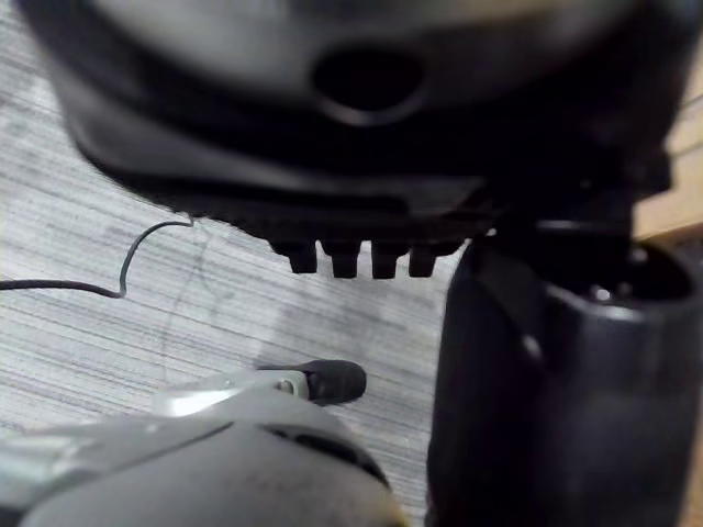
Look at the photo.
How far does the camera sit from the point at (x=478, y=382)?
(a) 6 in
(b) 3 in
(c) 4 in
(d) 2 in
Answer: (b) 3 in
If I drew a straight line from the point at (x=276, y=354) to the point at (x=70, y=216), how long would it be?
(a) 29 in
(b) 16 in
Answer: (b) 16 in
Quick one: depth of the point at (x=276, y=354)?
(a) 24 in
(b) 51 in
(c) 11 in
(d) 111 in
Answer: (a) 24 in
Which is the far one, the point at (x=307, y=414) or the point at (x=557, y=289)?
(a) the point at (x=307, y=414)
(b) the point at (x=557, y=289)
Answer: (a) the point at (x=307, y=414)
